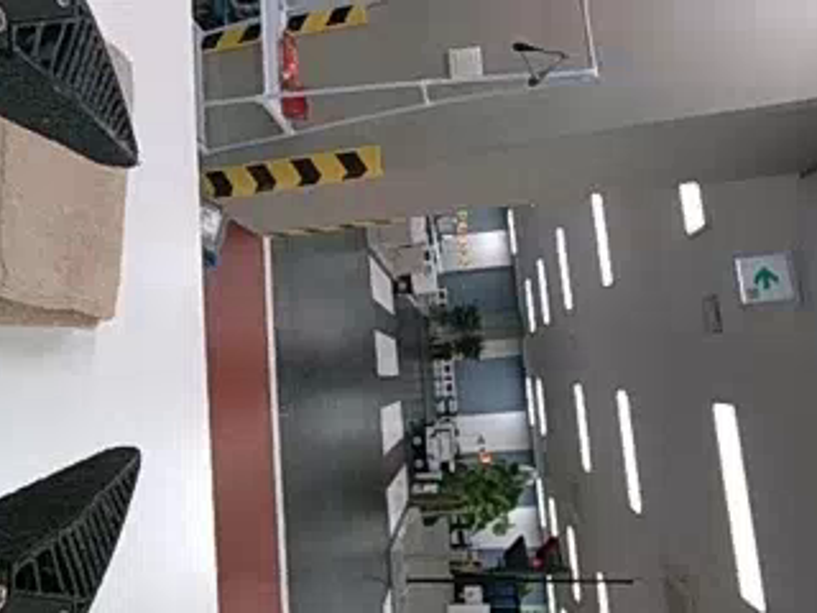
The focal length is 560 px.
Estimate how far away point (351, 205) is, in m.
2.624
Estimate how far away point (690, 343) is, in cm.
407.8
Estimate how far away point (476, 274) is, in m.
11.173
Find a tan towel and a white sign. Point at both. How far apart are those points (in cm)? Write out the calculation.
Tan towel: pixel (14, 205), depth ≈ 27.6 cm
White sign: pixel (764, 272), depth ≈ 266.0 cm
Gap in the image plane ≈ 214.4 cm
Depth gap = 266.0 - 27.6 = 238.4 cm
Distance = √(gap in the image plane² + depth gap²) = √(214.4² + 238.4²) = 320.6 cm
